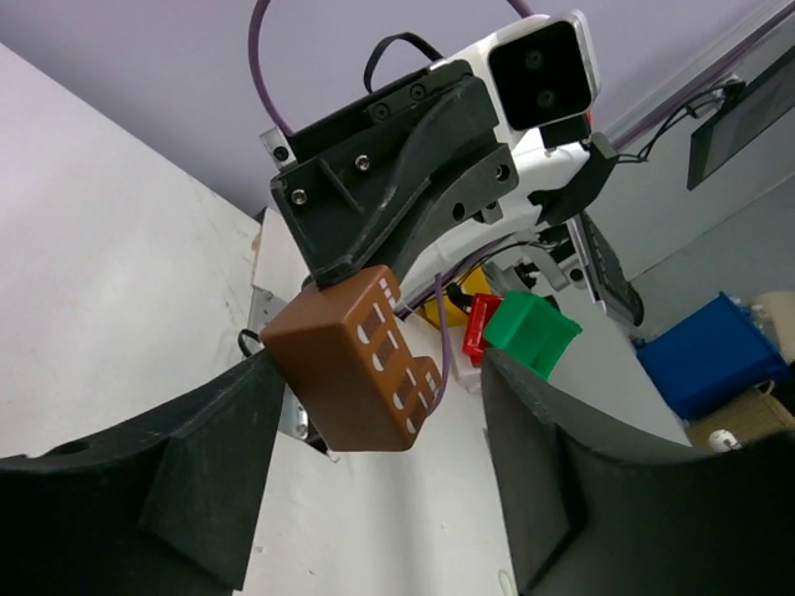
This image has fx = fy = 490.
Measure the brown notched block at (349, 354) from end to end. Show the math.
True span ~ 5.2 cm
Edge pixels: (320, 290), (393, 450)
Span in the image = sqrt((393 - 320)**2 + (450 - 290)**2) = 176 px
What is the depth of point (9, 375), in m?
0.351
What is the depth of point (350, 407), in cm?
13.8
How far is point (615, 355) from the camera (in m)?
1.378
